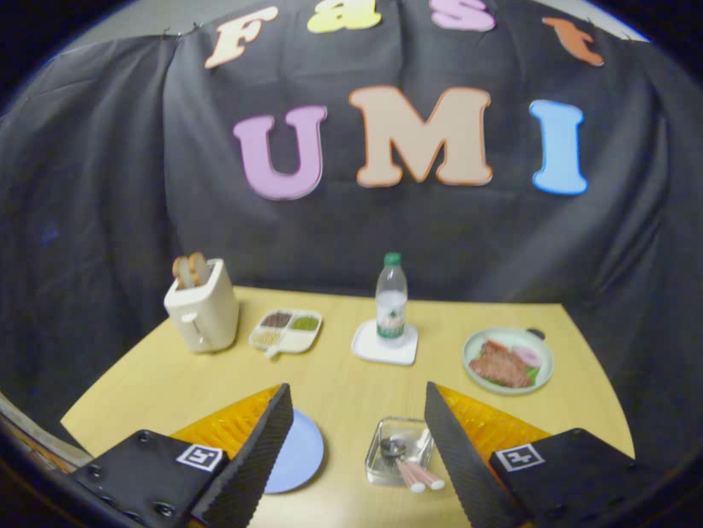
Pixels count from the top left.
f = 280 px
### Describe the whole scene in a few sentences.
A light wooden table holds a cream toaster with bread in it, a divided dish of small foods, a bottle on a white mat, a plate of food, a blue plate and a metal tray with utensils. Behind it hangs a dark cloth with large colourful letters on it. Two black and orange gripper fingers reach in from the bottom of the view.

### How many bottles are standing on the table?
One

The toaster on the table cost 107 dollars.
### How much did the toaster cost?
107 dollars

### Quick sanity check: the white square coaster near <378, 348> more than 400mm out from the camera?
yes

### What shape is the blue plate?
Round

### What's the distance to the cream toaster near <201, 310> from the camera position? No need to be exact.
547mm

